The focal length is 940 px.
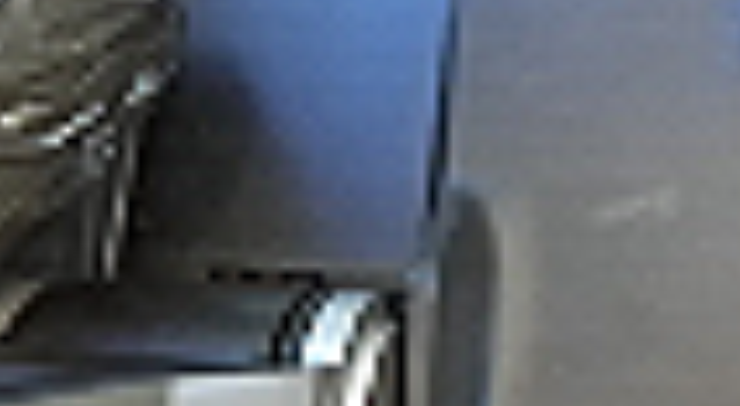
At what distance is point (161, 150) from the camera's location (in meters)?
0.496

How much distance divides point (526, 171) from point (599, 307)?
2.71 inches

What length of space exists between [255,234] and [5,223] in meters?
0.130

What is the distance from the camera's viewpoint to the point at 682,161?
0.411 m

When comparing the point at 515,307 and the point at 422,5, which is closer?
the point at 515,307

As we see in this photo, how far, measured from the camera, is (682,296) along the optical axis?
39.9 centimetres

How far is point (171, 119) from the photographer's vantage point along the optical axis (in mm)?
498

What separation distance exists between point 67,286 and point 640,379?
244mm

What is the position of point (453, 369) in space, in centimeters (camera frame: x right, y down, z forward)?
(3.7, 7.4, 41.1)

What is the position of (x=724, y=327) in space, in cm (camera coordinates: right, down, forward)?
(14.8, 5.3, 39.3)

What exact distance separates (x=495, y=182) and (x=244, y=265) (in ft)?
0.425

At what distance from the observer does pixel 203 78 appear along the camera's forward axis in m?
0.497

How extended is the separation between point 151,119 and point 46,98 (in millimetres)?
141

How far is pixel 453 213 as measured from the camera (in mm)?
427

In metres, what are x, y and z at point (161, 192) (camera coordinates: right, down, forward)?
(-0.108, -0.005, 0.490)

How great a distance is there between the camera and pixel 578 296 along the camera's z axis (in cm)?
40.9

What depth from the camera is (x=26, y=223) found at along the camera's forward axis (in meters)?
0.377

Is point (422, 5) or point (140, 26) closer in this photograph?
point (140, 26)

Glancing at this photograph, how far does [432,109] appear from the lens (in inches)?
17.64

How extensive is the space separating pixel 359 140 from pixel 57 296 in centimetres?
15.9
